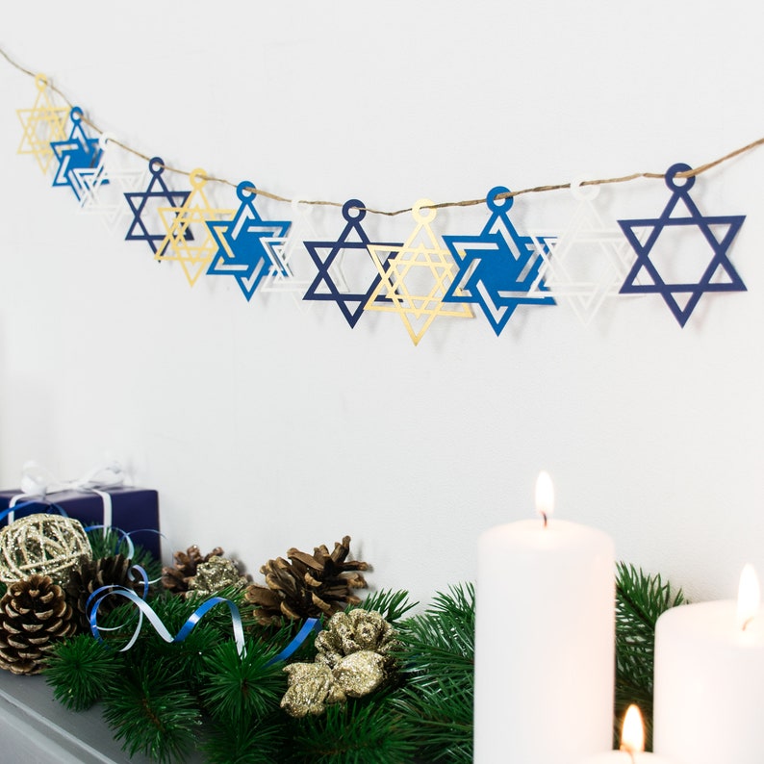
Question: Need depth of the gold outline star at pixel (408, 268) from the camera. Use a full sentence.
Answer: In this image, the depth of the gold outline star at pixel (408, 268) is roughly 1.35 meters.

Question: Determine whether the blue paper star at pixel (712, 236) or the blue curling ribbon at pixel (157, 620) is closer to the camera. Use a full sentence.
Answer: From the camera's viewpoint, the closer of the blue paper star at pixel (712, 236) and the blue curling ribbon at pixel (157, 620) is the blue paper star.

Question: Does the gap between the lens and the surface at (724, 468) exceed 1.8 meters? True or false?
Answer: false

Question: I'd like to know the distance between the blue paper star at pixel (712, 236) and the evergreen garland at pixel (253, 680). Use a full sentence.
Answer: The distance separating the blue paper star at pixel (712, 236) and the evergreen garland at pixel (253, 680) is roughly 0.50 meters.

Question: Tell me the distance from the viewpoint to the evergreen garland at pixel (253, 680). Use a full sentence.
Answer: The scene depth at the evergreen garland at pixel (253, 680) is 1.24 meters.

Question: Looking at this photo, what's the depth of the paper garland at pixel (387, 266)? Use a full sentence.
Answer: In this image, the depth of the paper garland at pixel (387, 266) is roughly 1.40 meters.

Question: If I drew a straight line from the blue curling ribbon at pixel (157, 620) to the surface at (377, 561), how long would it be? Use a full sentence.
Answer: The actual distance between the blue curling ribbon at pixel (157, 620) and the surface at (377, 561) is close to 0.22 meters.

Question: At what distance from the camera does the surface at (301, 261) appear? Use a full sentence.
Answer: The picture puts the surface at (301, 261) at a depth of 1.50 meters.

